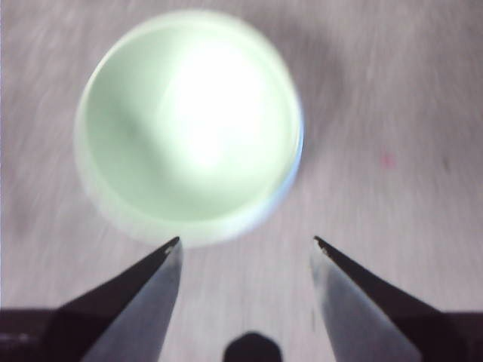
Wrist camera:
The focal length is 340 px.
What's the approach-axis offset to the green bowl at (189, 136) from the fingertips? 16.6 centimetres
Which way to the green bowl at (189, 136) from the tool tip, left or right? left
